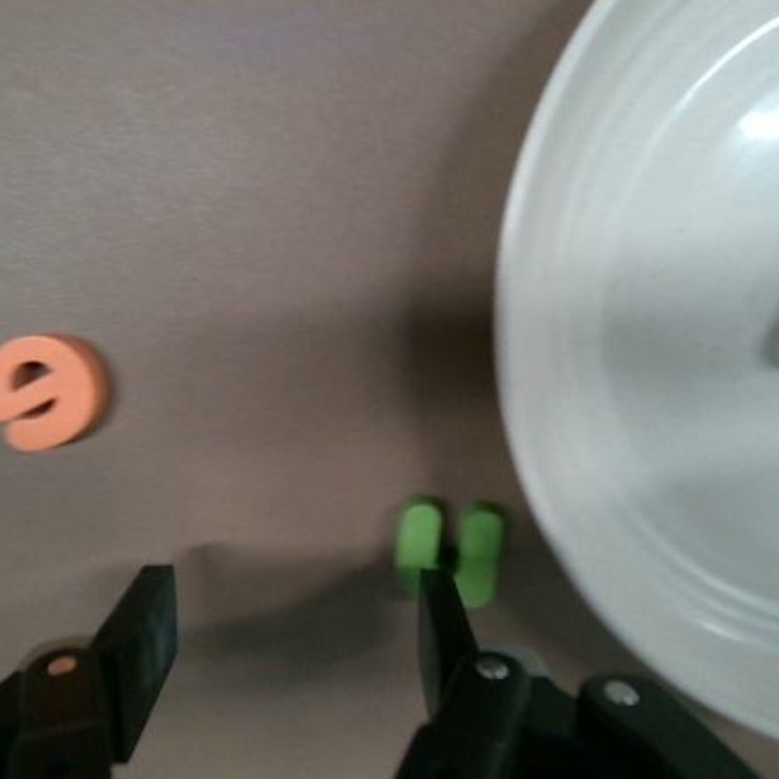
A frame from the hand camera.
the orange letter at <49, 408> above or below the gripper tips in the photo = above
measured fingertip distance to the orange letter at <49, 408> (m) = 0.07
